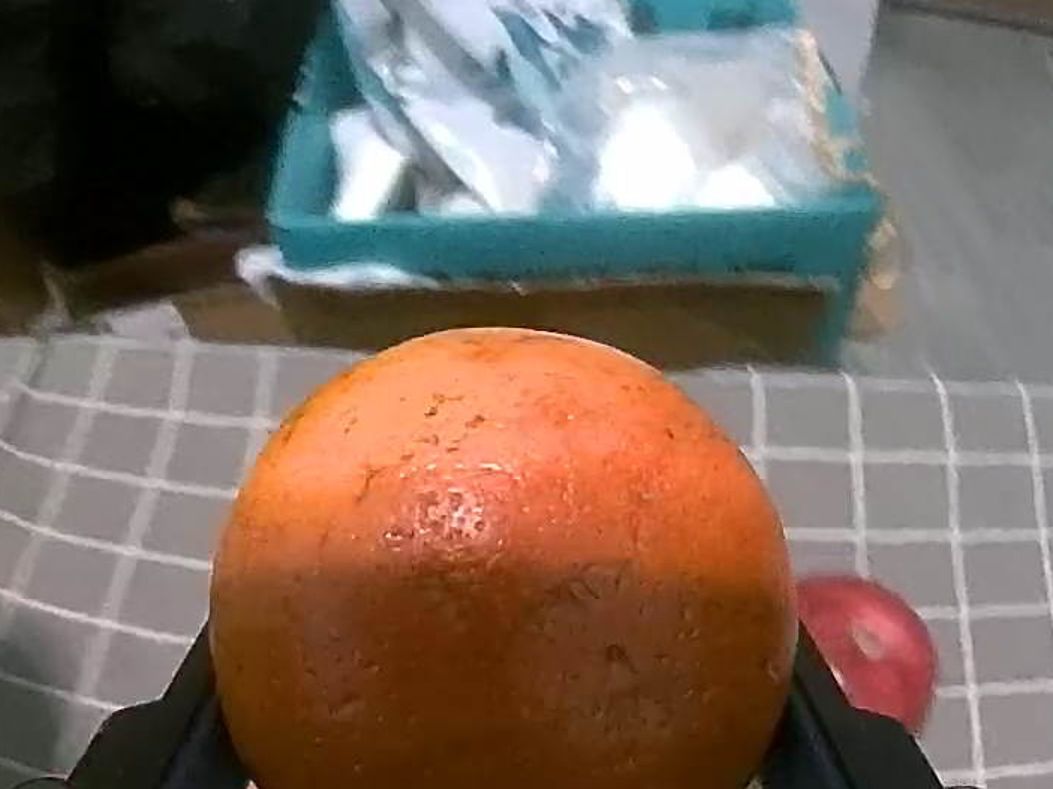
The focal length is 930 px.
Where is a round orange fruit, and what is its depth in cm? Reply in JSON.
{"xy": [507, 584], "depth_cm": 8.2}
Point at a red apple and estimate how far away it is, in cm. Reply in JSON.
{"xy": [872, 638], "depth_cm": 25.6}
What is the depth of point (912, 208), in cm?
106.7
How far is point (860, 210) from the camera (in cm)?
48.8
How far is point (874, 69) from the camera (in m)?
1.301
